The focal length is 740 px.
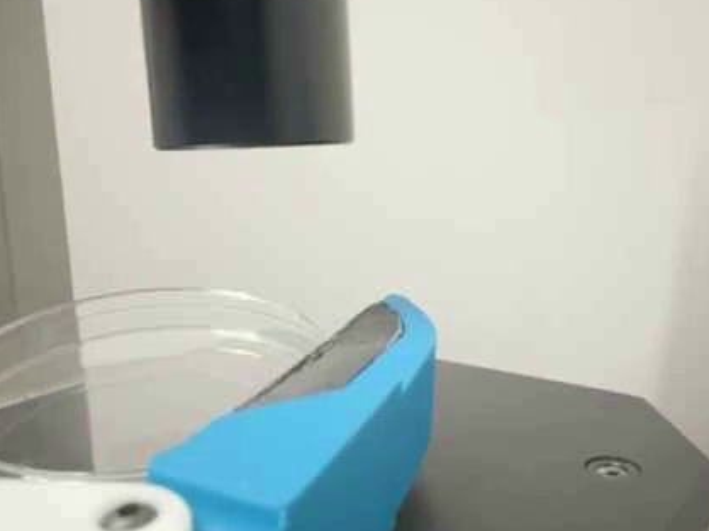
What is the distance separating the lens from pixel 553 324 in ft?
1.210

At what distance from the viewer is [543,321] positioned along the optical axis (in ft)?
1.221

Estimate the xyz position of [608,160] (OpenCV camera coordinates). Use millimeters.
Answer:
(119, -49, 338)

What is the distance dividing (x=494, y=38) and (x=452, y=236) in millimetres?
107

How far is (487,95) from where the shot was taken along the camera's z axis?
37.5cm

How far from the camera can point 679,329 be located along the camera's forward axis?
0.328 m

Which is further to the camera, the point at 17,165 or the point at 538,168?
the point at 538,168

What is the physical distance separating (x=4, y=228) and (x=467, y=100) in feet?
0.748

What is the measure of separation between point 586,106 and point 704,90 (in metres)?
0.054

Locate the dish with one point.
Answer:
(111, 367)

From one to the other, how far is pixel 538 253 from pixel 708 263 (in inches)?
3.22

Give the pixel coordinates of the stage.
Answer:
(536, 486)

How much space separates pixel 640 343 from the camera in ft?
1.116

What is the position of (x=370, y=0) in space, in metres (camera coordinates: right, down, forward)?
(0.009, -0.144, 0.397)

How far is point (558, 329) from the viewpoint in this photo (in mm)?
367

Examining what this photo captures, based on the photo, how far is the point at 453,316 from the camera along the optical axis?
1.332 feet

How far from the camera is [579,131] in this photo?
345 millimetres
